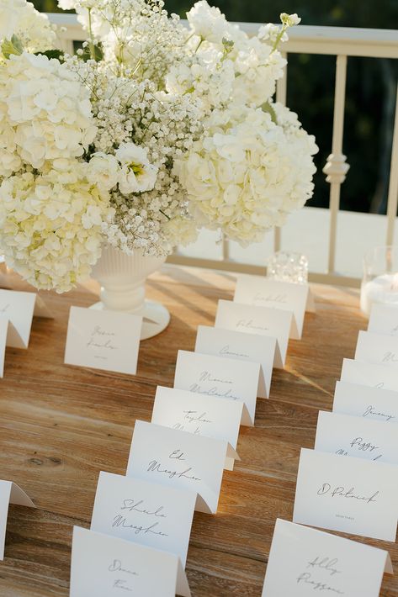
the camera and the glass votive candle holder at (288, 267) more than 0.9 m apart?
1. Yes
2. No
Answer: 1
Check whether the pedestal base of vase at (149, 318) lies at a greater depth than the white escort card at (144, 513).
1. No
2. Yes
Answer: 2
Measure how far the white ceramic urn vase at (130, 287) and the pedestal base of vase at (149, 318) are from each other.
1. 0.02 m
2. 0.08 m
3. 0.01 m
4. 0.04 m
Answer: 2
